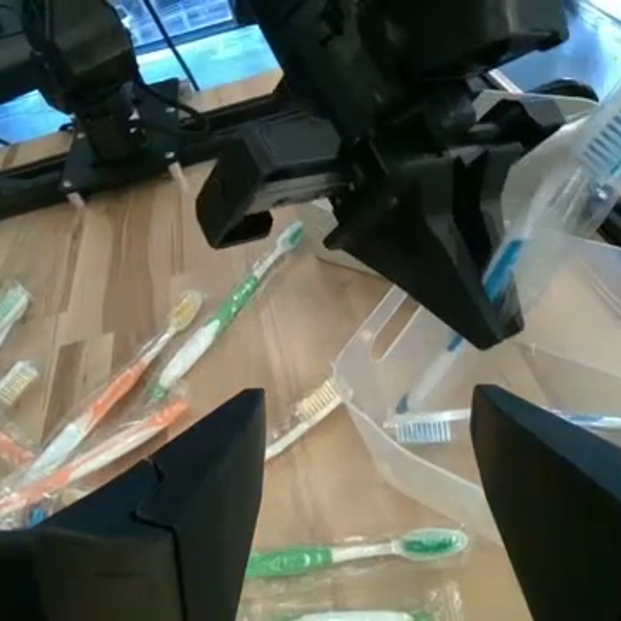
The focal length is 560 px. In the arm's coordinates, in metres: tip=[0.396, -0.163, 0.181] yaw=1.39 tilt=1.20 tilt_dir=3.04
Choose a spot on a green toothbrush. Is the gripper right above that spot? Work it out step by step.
Green toothbrush: pixel (9, 307)
Going straight down, the gripper lands: below the image
Offset right in the image ≈ -0.297 m
Offset up in the image ≈ 0.259 m
Image right, in the arm's axes = (cos(yaw), sin(yaw)) = (cos(1.39), sin(1.39)) = (0.180, 0.984)
Image up, in the arm's axes = (-sin(yaw), cos(yaw)) = (-0.984, 0.180)
Move = offset right × image right + offset up × image up = -0.297 × (0.180, 0.984) + 0.259 × (-0.984, 0.180) = (-0.308, -0.246) m
New position = tip + move = (0.396, -0.163) + (-0.308, -0.246) = (0.088, -0.409) m
Length of the move = √((-0.308)² + (-0.246)²) = 0.394 m
Lined up (within 0.02 m)? 0.394 ≥ 0.02, so no
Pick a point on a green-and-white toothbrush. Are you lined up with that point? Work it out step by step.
Green-and-white toothbrush: pixel (207, 333)
Going straight down, the gripper lands: below the image
Offset right in the image ≈ -0.129 m
Offset up in the image ≈ 0.212 m
Image right, in the arm's axes = (cos(yaw), sin(yaw)) = (cos(1.39), sin(1.39)) = (0.180, 0.984)
Image up, in the arm's axes = (-sin(yaw), cos(yaw)) = (-0.984, 0.180)
Move = offset right × image right + offset up × image up = -0.129 × (0.180, 0.984) + 0.212 × (-0.984, 0.180) = (-0.232, -0.089) m
New position = tip + move = (0.396, -0.163) + (-0.232, -0.089) = (0.164, -0.252) m
Length of the move = √((-0.232)² + (-0.089)²) = 0.248 m
Lined up (within 0.02 m)? 0.248 ≥ 0.02, so no
